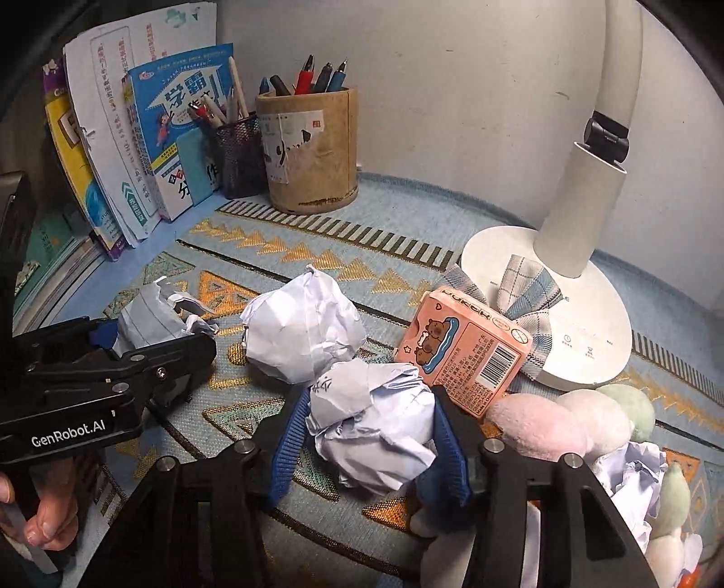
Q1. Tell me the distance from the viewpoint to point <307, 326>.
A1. 4.7 in

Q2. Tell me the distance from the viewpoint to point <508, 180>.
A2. 8.7 in

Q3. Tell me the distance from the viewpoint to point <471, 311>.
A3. 4.9 in

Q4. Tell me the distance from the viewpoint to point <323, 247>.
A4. 8.8 in

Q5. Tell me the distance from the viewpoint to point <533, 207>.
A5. 8.8 in

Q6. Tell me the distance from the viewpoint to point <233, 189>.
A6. 11.4 in

